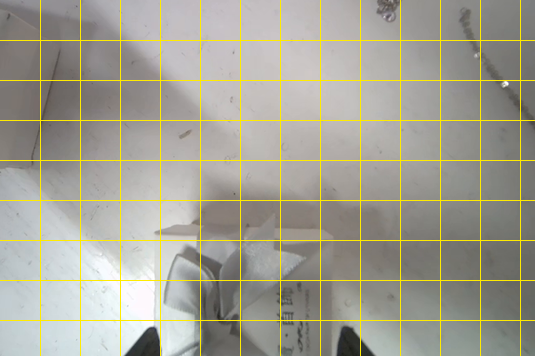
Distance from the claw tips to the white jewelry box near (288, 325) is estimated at 26 mm.
